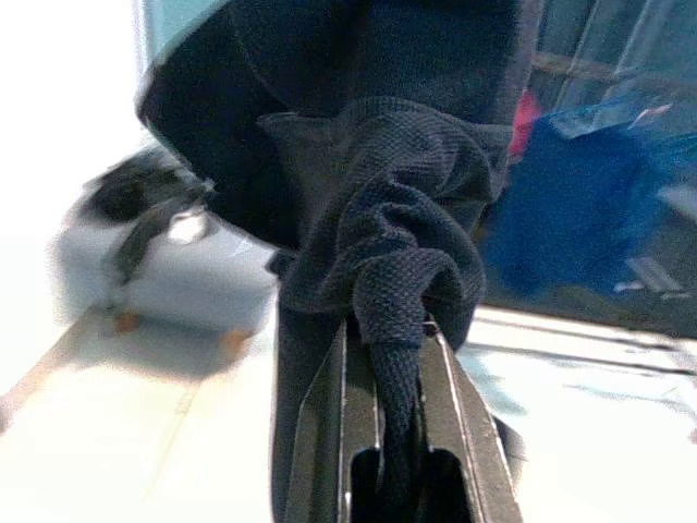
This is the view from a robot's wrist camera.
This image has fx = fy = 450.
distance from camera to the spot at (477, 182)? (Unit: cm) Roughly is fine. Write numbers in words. twelve centimetres
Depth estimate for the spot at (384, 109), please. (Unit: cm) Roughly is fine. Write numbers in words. eleven centimetres
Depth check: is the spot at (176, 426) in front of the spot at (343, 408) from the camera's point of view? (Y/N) N
